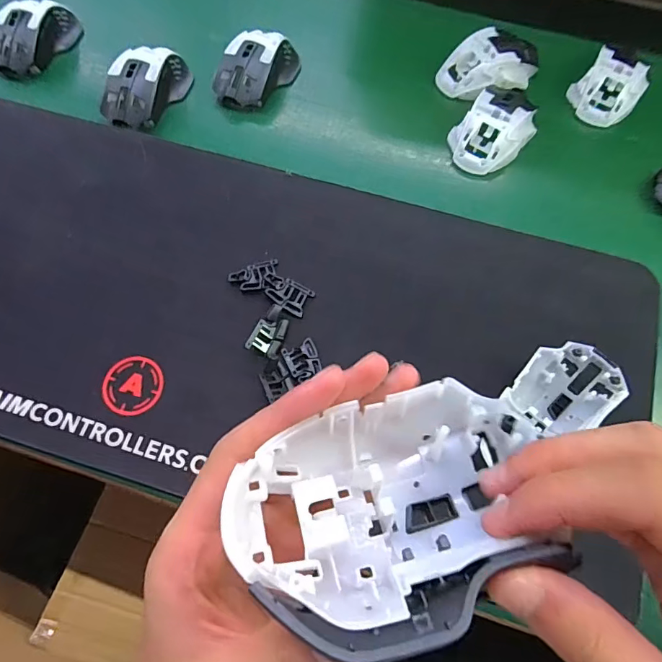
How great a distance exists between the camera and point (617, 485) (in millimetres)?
125

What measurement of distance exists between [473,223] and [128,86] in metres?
0.369

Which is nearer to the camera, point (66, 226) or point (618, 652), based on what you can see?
point (618, 652)

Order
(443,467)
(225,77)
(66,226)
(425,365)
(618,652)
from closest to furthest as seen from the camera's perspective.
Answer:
(618,652)
(443,467)
(425,365)
(66,226)
(225,77)

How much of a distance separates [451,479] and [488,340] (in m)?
0.227

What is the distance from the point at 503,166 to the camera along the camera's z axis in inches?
18.17

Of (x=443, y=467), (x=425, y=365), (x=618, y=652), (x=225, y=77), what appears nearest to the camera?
(x=618, y=652)

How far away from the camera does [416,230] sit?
0.435m

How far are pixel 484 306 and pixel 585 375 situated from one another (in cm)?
9.5

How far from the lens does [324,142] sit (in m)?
0.471

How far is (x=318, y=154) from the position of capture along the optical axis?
461 millimetres

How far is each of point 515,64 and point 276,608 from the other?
554 mm

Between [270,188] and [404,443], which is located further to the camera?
[270,188]

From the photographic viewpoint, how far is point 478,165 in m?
0.456

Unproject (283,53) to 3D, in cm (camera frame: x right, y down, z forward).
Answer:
(-5.1, -30.1, 49.6)

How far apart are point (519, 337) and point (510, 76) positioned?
11.85 inches

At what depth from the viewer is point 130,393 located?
369mm

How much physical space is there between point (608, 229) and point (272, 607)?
453 millimetres

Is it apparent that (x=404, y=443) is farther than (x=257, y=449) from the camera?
Yes

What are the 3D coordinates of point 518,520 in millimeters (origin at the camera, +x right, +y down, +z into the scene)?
(56, 56, 137)

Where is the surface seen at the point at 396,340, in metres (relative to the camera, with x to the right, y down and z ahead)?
(0.055, 0.008, 0.384)

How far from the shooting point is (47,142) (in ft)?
1.484

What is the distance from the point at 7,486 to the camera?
62.6 cm
